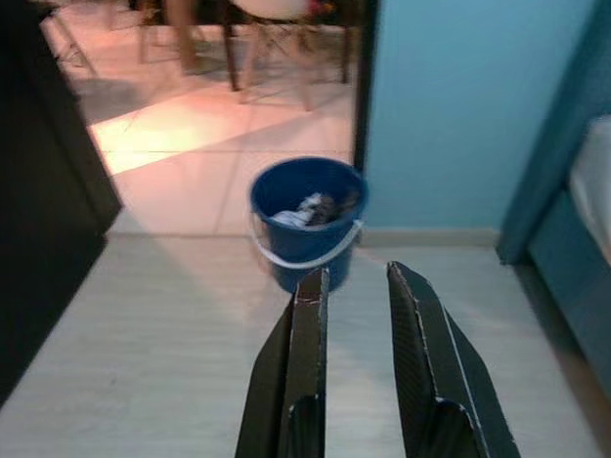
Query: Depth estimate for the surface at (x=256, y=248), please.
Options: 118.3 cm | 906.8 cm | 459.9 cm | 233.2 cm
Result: 118.3 cm
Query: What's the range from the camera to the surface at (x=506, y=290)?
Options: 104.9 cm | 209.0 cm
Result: 104.9 cm
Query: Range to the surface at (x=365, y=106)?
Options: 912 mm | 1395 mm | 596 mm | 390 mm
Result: 912 mm
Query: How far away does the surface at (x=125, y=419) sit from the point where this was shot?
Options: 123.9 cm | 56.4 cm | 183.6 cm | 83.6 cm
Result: 83.6 cm
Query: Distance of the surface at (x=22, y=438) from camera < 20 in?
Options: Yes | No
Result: No
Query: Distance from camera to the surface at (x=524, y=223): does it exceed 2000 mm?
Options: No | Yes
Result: No
